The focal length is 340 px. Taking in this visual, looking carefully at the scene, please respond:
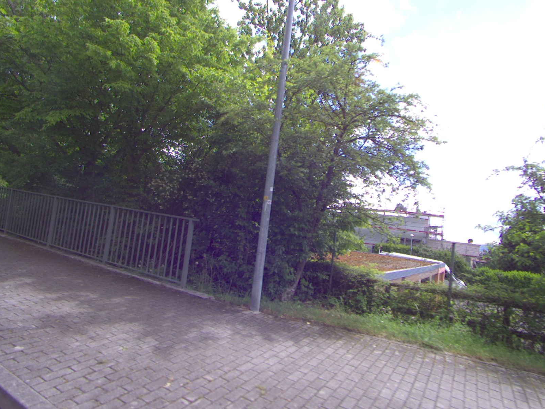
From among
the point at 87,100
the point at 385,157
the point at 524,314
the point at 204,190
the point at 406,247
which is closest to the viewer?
the point at 524,314

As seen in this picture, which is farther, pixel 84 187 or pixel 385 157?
pixel 84 187

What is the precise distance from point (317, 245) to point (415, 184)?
2408mm

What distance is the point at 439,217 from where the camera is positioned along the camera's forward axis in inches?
1499

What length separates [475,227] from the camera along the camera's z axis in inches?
249

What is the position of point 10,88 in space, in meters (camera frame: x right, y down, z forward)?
(-6.51, -2.77, 8.63)

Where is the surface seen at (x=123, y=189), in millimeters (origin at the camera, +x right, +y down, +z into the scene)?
(-3583, -336, 8206)

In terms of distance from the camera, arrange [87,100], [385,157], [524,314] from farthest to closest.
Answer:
[87,100], [385,157], [524,314]

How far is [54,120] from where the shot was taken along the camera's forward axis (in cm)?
613

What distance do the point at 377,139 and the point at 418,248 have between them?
2928cm

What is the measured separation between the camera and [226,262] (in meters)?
7.53

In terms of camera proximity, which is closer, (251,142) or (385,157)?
(251,142)

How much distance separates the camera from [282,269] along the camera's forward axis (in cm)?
591

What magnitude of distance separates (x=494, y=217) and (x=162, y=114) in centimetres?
757

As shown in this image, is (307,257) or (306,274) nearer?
(307,257)

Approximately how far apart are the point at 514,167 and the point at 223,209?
5.25 m

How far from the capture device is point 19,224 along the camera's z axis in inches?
394

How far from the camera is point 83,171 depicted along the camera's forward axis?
8638 millimetres

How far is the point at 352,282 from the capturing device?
6948 mm

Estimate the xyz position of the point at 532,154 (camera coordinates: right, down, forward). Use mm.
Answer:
(4318, -791, 5487)

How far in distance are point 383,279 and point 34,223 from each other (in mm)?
7822

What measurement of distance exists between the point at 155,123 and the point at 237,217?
286 centimetres

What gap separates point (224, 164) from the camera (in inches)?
236
